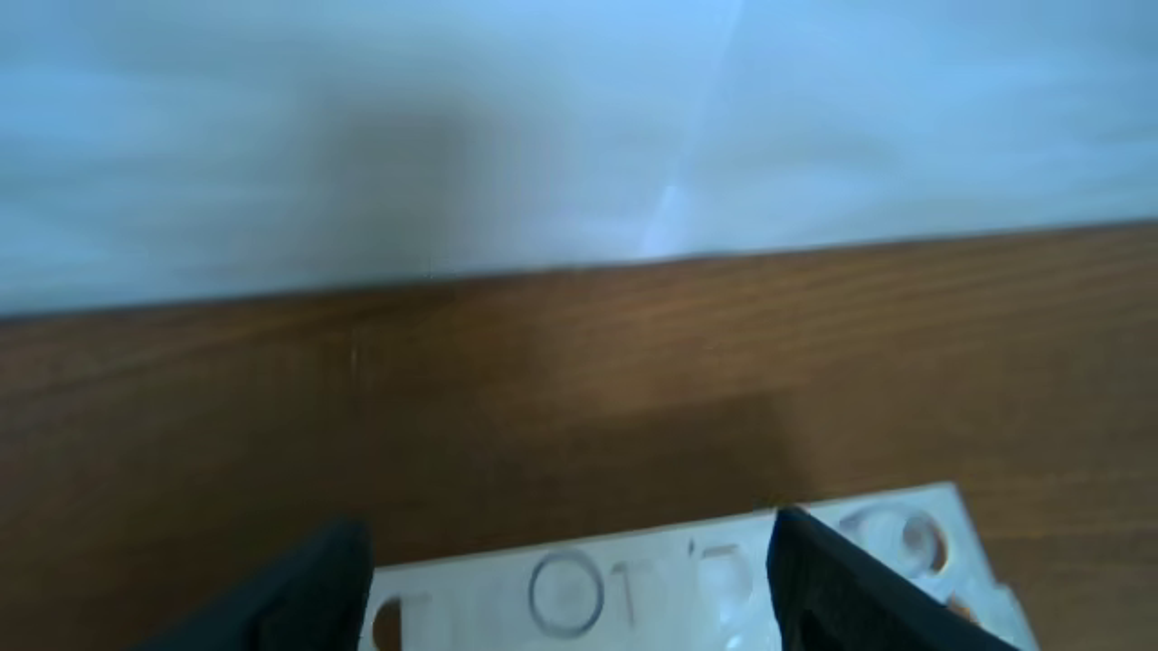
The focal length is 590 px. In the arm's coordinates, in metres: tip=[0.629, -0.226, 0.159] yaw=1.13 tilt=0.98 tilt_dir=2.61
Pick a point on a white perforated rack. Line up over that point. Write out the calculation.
White perforated rack: at (654, 588)
Where the gripper would land: (544, 584)
Error right in the picture ≈ 0.030 m
Error up in the picture ≈ 0.001 m
Picture right, in the arm's axes = (cos(yaw), sin(yaw)) = (cos(1.13), sin(1.13)) = (0.427, 0.904)
Picture up, in the arm's axes = (-sin(yaw), cos(yaw)) = (-0.904, 0.427)
Move = error right × picture right + error up × picture up = 0.030 × (0.427, 0.904) + 0.001 × (-0.904, 0.427) = (0.012, 0.028) m
New position = tip + move = (0.629, -0.226) + (0.012, 0.028) = (0.641, -0.198) m
Length of the move = √(0.012² + 0.028²) = 0.030 m
Lined up before moving (within 0.02 m)? 0.030 ≥ 0.02, so no
